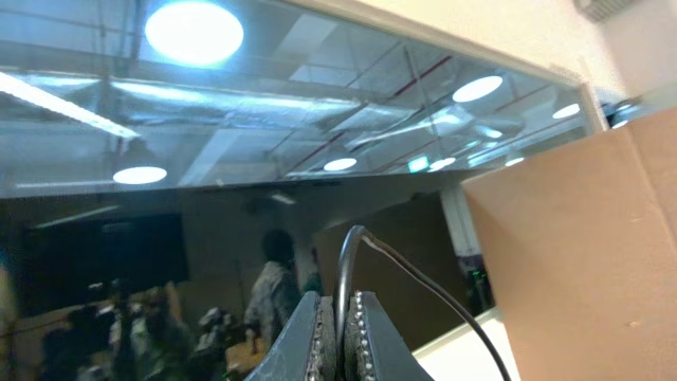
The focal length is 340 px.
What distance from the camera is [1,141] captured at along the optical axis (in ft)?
1.92

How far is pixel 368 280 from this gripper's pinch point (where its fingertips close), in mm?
724

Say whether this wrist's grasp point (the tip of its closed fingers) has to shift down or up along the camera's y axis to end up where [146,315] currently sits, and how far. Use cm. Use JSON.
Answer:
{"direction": "down", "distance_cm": 16.2}

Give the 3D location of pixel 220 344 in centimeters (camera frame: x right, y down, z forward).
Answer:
(-20.5, 26.2, 58.2)

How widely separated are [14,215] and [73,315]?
166 mm

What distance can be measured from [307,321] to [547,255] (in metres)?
0.94

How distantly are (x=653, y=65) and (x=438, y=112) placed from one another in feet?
6.30

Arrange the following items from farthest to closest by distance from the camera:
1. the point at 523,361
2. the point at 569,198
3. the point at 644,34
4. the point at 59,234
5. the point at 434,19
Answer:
1. the point at 644,34
2. the point at 434,19
3. the point at 523,361
4. the point at 569,198
5. the point at 59,234

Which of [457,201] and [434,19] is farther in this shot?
[434,19]

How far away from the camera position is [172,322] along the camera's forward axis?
55.2 cm

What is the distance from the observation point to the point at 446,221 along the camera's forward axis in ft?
3.35

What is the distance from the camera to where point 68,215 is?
0.52 meters

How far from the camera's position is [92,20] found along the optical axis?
968 millimetres

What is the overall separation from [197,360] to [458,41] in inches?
62.18

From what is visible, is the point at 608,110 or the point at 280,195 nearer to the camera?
the point at 280,195

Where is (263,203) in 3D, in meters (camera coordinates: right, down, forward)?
(-0.158, 0.026, 0.705)

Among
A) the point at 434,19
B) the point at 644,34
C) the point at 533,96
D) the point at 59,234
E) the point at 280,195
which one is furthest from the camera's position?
the point at 644,34

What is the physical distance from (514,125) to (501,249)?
6.304 feet

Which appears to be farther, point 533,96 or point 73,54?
point 533,96

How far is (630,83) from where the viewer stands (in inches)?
108.85

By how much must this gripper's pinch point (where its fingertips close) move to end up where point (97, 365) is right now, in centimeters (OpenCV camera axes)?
(-34.6, 21.5, 38.9)

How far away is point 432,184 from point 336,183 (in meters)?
0.35

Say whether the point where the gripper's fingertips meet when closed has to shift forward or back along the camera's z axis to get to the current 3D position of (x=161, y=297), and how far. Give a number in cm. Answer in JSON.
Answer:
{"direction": "forward", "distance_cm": 45.8}

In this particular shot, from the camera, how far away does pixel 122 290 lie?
526 millimetres

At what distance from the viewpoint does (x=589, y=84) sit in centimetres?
237.3

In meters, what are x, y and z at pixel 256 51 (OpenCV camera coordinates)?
(-0.335, -0.552, 1.355)

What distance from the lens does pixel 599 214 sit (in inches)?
30.13
